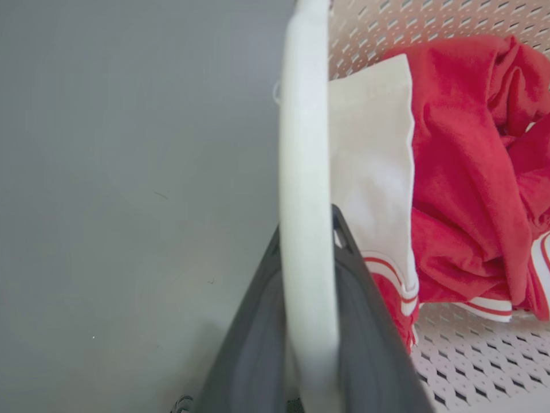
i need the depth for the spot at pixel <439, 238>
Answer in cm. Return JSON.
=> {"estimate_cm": 13.3}
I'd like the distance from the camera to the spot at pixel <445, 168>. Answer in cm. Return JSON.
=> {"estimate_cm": 12.7}
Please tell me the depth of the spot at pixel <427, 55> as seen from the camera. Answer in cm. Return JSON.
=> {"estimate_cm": 13.3}
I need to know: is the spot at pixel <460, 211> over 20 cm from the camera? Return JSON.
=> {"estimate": false}
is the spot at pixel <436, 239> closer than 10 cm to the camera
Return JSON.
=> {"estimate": false}
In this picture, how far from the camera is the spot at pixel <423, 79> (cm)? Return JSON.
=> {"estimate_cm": 12.9}
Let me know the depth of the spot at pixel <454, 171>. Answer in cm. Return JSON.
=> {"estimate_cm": 12.5}
